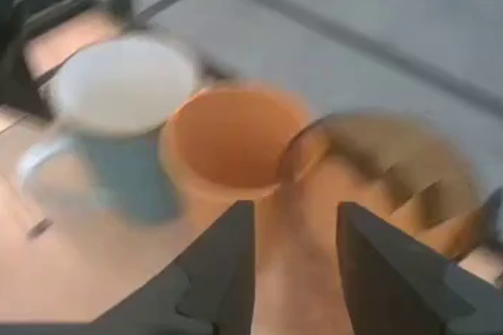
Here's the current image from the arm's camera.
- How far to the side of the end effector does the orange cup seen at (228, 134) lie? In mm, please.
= left 32
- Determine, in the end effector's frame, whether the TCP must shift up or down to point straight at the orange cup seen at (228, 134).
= down
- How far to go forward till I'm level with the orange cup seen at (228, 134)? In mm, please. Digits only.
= 189
